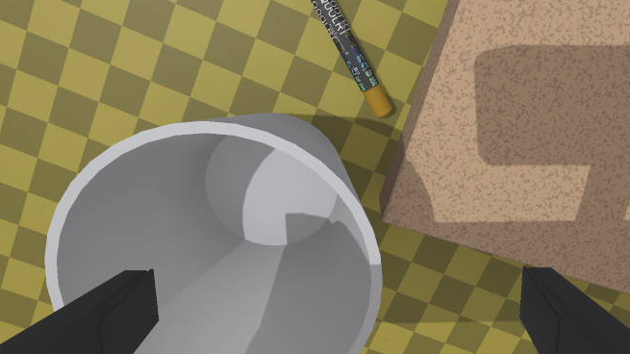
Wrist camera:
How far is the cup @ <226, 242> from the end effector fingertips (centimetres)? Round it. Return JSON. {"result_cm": 9}
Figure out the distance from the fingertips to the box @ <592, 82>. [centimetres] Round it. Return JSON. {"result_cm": 11}
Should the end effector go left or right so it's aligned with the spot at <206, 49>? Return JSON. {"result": "left"}
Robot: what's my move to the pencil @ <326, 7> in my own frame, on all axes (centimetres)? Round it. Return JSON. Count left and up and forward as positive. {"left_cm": 1, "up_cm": 8, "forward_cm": 7}
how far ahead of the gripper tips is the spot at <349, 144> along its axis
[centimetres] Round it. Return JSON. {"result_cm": 8}
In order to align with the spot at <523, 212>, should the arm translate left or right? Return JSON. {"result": "right"}
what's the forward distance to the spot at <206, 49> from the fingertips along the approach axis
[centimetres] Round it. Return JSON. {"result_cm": 8}
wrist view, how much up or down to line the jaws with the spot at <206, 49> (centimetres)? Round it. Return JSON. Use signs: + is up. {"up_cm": 6}
